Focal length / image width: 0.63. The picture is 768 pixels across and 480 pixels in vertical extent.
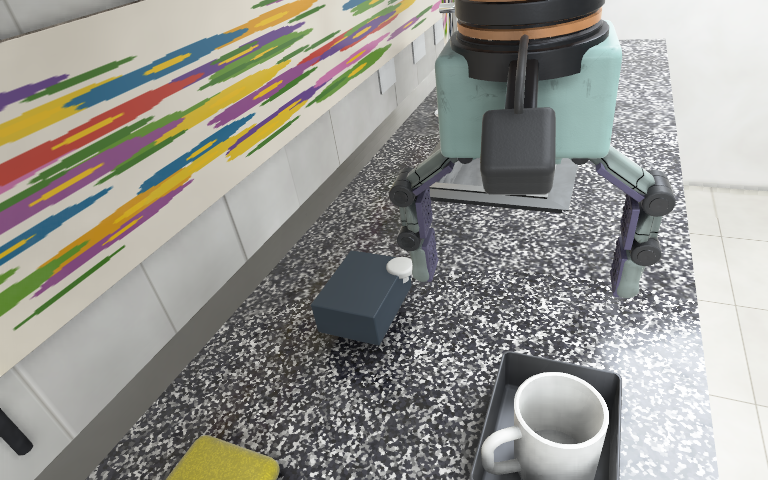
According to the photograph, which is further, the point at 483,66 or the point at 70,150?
the point at 70,150

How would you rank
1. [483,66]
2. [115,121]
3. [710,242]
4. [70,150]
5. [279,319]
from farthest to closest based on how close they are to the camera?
[710,242] → [279,319] → [115,121] → [70,150] → [483,66]

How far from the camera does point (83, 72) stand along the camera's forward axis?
53.7 cm

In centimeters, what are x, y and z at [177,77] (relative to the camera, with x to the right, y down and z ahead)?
(-27.3, -21.5, 65.4)

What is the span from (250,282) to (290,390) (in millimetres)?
788

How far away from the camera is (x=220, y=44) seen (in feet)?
2.355

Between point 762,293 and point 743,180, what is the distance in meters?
0.798

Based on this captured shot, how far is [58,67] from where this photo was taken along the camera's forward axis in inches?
20.18

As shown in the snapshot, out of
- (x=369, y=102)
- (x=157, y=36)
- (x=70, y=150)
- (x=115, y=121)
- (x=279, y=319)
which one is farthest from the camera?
(x=369, y=102)

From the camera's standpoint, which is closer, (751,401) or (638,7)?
(751,401)

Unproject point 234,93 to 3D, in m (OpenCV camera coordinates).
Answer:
(-0.229, -0.224, 0.757)

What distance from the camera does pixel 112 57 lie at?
566 millimetres

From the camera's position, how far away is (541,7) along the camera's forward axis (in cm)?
19.1

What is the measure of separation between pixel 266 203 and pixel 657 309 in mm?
638

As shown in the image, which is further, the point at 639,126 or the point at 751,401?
the point at 751,401

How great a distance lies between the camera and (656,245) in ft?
0.853

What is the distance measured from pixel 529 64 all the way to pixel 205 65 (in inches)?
24.11

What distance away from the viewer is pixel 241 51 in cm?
76.0

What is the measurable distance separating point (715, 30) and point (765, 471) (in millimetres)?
1740

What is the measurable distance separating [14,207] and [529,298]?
2.023 ft

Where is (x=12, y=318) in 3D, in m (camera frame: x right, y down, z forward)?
(-0.377, 0.080, 0.502)

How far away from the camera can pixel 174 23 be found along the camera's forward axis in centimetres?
63.9

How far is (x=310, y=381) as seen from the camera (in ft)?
2.042
